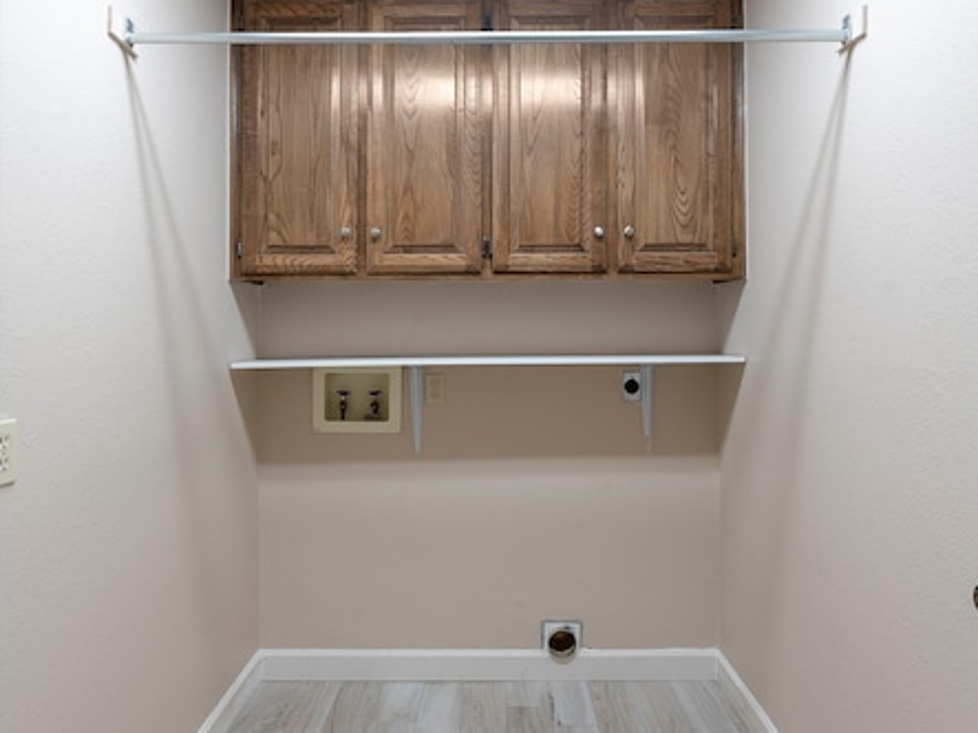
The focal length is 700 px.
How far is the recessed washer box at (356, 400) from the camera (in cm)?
257.6
